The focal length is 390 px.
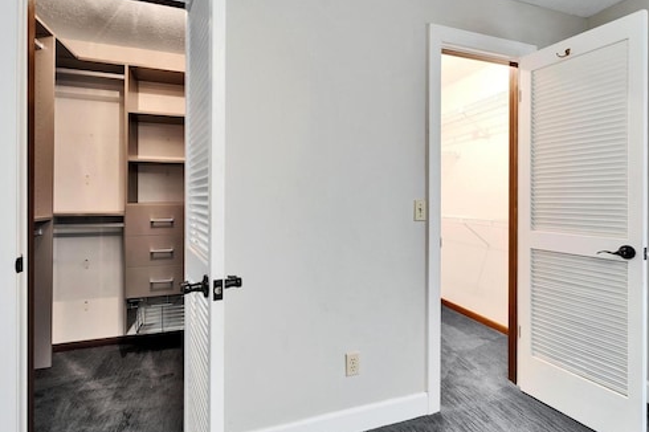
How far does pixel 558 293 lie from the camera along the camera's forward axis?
220 centimetres

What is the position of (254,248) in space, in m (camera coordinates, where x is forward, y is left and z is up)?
(1.87, 0.32, -0.15)

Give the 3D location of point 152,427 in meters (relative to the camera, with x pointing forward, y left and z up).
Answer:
(2.17, 0.89, -1.10)

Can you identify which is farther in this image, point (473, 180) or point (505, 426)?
point (473, 180)

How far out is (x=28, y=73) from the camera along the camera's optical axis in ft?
5.17

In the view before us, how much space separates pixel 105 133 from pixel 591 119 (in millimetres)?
3472

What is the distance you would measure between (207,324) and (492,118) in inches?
129

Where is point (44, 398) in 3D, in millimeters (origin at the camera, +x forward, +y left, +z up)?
(2496, 1656, -1079)

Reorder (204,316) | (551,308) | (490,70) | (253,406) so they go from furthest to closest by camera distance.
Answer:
(490,70), (551,308), (253,406), (204,316)

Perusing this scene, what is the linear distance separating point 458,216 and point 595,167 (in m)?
2.24

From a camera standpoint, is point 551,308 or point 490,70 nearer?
point 551,308

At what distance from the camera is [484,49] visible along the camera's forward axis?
226 cm

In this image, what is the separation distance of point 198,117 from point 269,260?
2.41 ft

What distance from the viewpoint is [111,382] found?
8.85 ft

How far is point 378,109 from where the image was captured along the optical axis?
2.05m

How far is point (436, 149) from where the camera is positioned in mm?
2144

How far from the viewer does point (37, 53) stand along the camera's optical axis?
258 cm

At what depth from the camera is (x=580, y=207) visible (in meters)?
2.04

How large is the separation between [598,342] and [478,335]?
1481 mm

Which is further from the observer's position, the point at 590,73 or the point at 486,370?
the point at 486,370

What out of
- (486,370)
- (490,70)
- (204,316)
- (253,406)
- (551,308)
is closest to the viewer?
(204,316)

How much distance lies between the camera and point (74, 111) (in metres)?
3.27

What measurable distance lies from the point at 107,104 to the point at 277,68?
2139 mm
